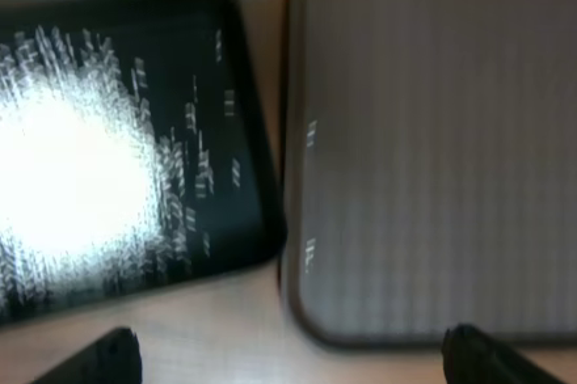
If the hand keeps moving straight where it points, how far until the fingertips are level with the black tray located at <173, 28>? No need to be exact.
about 9 in
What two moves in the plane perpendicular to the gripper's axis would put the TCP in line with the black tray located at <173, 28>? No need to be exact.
left by 3 in, then up by 2 in
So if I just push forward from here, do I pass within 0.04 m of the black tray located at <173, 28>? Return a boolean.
false
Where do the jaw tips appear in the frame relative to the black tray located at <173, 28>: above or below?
below
